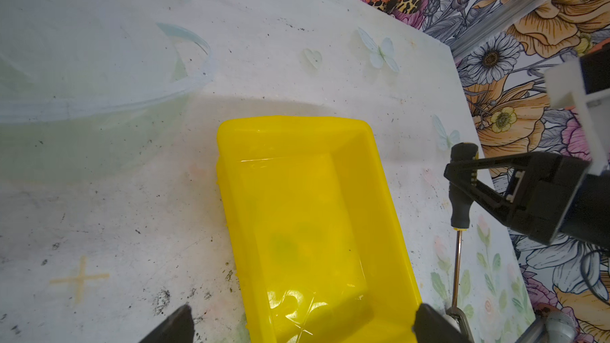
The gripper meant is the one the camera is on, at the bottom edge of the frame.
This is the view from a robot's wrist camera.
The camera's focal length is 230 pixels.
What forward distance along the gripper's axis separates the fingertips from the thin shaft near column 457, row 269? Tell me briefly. The thin shaft near column 457, row 269: 18.2 centimeters.
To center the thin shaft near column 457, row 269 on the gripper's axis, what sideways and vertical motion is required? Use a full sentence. It's 22.1 centimeters right and 15.4 centimeters down in the gripper's frame.
